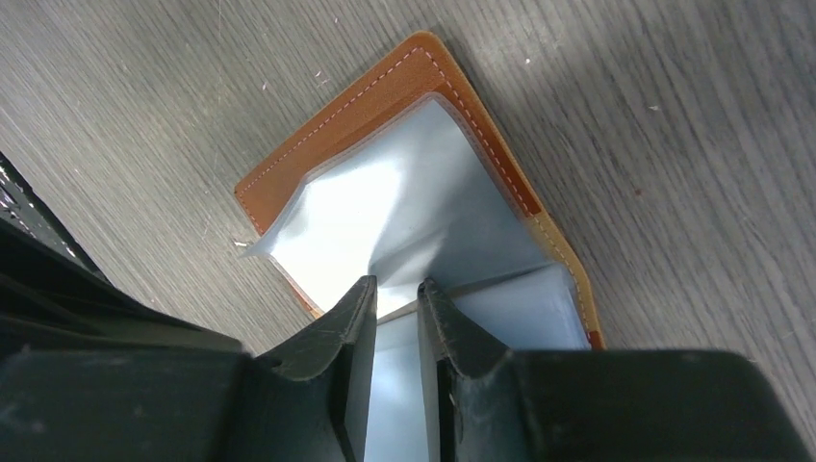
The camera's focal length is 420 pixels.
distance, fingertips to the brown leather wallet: 7.3 cm
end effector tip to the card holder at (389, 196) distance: 3.5 cm
